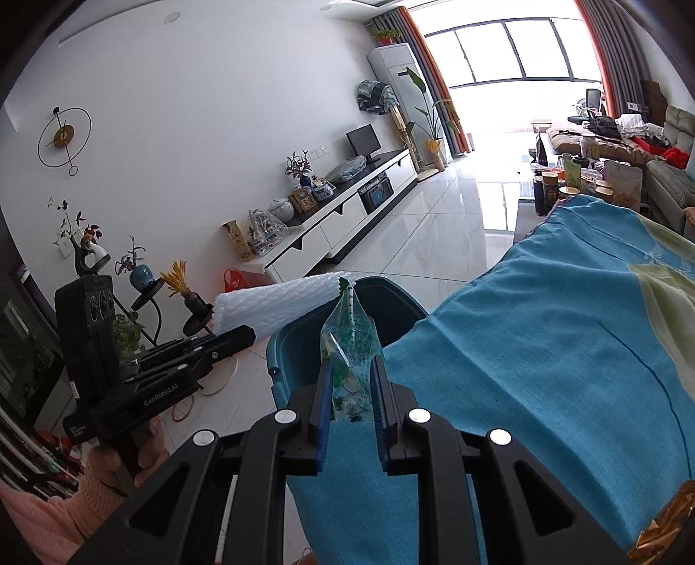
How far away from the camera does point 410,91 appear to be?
2362 mm

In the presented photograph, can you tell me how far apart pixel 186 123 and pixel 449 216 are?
2.049 metres

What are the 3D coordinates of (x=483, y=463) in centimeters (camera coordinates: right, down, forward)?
(4.0, 4.8, 6.2)

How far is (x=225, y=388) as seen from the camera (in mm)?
1388

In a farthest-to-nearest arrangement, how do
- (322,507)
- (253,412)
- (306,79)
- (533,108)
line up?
1. (533,108)
2. (306,79)
3. (253,412)
4. (322,507)

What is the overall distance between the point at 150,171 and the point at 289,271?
3.806 ft

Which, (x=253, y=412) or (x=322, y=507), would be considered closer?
(x=322, y=507)

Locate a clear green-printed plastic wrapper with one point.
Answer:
(348, 334)

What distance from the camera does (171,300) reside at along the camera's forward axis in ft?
4.554

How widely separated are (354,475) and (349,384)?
6.9 centimetres

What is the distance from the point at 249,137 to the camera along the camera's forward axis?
1598mm

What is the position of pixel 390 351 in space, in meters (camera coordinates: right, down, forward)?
(0.032, 0.040, 0.205)

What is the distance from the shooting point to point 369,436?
0.503ft

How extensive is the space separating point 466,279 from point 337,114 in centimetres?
205.1

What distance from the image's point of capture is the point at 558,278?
0.176m

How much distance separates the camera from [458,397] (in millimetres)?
153

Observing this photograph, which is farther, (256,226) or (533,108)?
(533,108)

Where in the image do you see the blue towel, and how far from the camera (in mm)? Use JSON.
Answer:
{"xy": [543, 348], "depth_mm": 148}

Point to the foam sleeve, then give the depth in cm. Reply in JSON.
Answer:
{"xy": [277, 307], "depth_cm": 21.1}

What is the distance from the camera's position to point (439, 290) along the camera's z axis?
134.0cm
